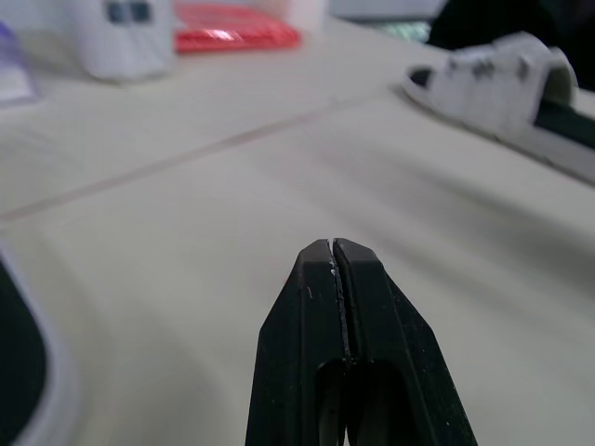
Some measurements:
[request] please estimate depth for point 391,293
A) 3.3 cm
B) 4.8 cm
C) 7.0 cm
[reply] C
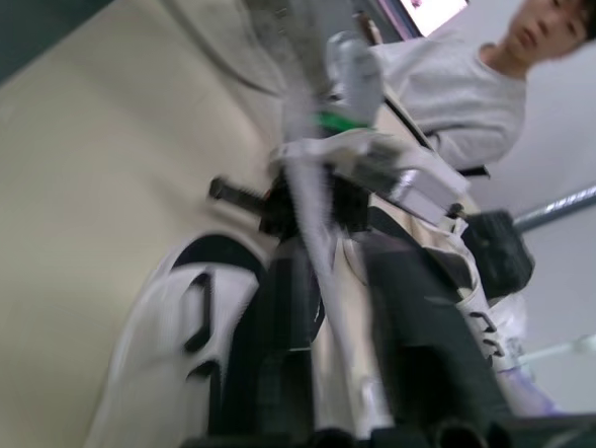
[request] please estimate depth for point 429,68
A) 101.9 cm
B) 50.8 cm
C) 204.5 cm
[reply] A
